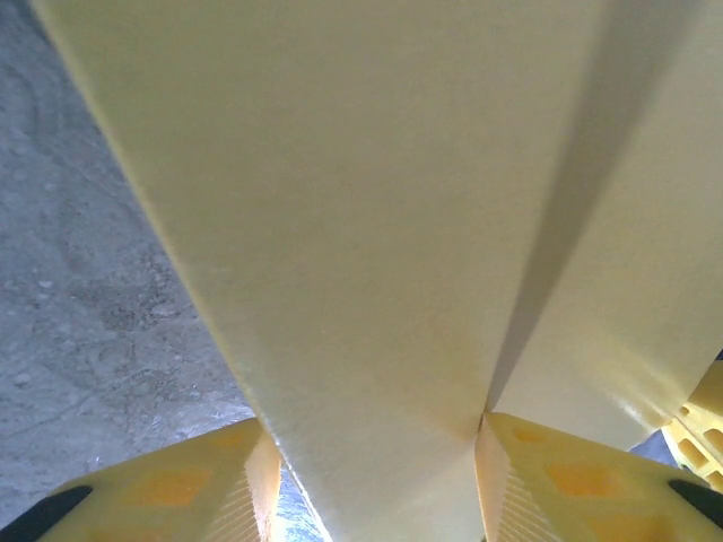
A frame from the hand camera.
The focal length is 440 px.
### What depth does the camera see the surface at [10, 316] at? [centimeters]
6.6 centimeters

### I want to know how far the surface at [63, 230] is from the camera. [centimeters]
6.2 centimeters

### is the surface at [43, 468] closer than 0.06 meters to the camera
No

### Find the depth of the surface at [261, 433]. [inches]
3.2 inches

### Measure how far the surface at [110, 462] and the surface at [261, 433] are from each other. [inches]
1.5 inches

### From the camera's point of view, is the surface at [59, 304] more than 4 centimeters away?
Yes

